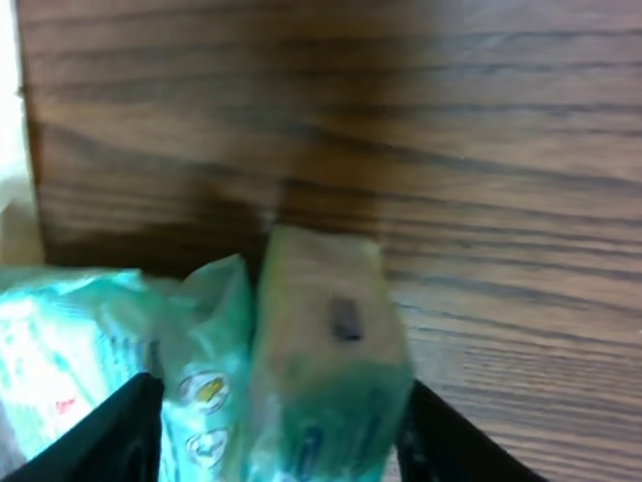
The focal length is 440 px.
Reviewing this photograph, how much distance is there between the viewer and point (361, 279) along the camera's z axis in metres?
0.092

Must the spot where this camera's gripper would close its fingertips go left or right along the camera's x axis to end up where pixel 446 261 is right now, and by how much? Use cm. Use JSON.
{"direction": "right", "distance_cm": 3.9}

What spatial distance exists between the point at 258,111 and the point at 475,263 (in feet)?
0.213

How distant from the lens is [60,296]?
0.310 ft

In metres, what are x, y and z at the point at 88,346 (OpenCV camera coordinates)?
(-0.054, 0.024, 0.096)

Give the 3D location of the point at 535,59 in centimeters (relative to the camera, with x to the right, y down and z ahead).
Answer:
(4.4, -3.7, 9.1)

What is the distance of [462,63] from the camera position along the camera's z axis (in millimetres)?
93

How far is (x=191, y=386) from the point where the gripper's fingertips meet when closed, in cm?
2.2

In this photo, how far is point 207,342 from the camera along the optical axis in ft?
0.311

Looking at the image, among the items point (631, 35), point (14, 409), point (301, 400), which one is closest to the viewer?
point (301, 400)

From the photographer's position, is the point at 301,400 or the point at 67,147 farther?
the point at 67,147

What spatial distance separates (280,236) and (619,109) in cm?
7.7

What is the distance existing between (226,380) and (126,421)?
31 millimetres

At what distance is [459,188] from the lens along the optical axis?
0.104 meters

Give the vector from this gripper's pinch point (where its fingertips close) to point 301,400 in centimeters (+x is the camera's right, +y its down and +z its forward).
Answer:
(0.4, -0.9, -2.7)

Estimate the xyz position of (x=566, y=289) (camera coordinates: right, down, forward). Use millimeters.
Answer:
(61, 12, 112)

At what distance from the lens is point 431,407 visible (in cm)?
7.9

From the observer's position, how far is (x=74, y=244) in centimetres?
12.0

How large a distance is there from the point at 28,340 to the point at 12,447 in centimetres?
6.4

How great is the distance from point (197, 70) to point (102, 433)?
0.077m

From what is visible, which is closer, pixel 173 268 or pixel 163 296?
pixel 163 296

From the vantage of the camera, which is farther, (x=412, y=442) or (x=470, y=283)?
(x=470, y=283)

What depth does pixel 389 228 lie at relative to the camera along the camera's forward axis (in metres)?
0.109

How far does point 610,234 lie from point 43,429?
0.154 metres

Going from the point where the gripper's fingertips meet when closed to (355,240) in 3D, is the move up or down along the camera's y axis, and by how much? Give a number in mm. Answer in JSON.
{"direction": "up", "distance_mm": 35}

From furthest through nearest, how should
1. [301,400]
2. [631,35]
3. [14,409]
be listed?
1. [14,409]
2. [631,35]
3. [301,400]

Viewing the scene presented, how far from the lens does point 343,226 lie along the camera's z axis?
110 millimetres
